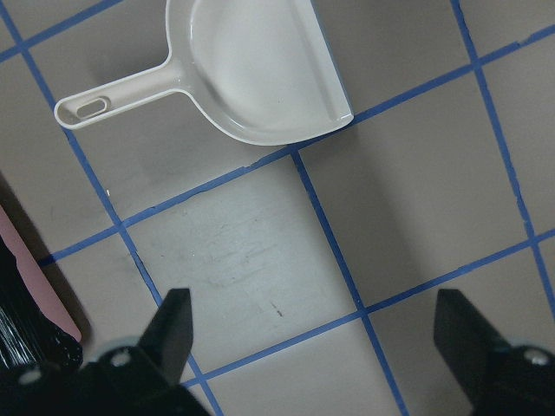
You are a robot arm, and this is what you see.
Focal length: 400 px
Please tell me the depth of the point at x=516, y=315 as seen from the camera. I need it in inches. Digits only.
20.9
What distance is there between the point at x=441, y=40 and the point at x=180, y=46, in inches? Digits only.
12.4
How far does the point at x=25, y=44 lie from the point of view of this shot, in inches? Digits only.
19.5
